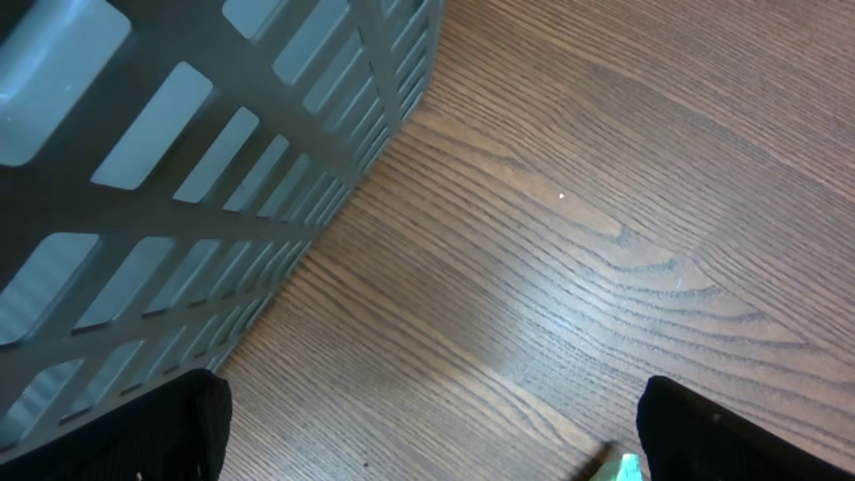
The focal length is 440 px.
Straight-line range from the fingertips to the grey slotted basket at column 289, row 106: 3.8in.
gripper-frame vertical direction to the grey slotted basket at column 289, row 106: Up.
